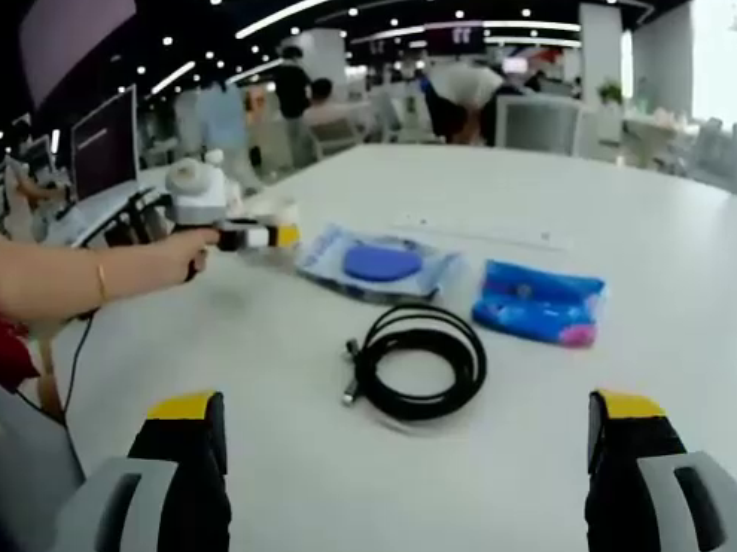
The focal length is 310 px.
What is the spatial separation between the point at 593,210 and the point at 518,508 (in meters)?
0.518

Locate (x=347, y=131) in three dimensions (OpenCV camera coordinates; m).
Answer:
(-0.223, -1.372, 2.794)

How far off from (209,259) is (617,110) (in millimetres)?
3329

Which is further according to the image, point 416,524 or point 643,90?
point 643,90

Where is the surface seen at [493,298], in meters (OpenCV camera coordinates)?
(0.125, 0.023, 0.299)

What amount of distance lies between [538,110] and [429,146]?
0.926 meters

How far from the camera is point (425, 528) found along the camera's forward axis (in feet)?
0.495

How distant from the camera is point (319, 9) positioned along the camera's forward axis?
12.732 ft

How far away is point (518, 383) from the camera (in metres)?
0.231

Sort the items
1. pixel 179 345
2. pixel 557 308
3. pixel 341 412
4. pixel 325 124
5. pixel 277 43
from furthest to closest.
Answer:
pixel 277 43
pixel 325 124
pixel 179 345
pixel 557 308
pixel 341 412

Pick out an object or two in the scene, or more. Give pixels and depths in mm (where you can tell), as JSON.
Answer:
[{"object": "blue-disc bag", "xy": [375, 265], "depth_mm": 392}, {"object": "coiled black cable", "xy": [417, 359]}, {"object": "blue packet", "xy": [536, 304], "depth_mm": 281}]

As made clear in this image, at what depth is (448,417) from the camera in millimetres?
221

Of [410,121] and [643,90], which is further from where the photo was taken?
[643,90]

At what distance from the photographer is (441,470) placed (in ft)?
0.607

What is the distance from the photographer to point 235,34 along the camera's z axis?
3.869 m

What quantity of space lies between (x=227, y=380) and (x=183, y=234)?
16.2 cm

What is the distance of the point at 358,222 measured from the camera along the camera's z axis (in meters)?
0.539

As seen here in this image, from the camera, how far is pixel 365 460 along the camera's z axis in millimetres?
202
